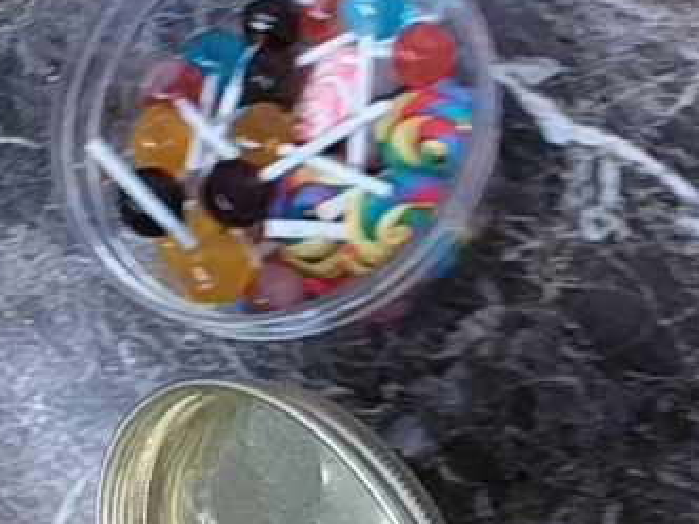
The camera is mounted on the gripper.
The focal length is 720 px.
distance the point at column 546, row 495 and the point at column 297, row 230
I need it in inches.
3.3 in

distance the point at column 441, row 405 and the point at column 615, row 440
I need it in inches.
1.7 in

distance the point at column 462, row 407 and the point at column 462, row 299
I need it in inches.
1.0 in

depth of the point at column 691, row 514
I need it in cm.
15.0 cm

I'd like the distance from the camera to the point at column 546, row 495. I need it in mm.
159 mm

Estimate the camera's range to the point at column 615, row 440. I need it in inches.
6.2 in

